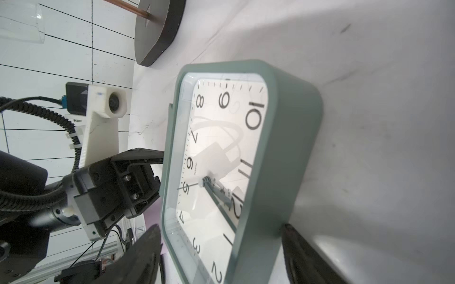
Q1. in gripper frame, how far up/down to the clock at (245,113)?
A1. Up by 6.2 cm.

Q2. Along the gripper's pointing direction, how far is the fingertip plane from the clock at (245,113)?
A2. Roughly 2.3 cm.

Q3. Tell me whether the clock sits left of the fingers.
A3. No.

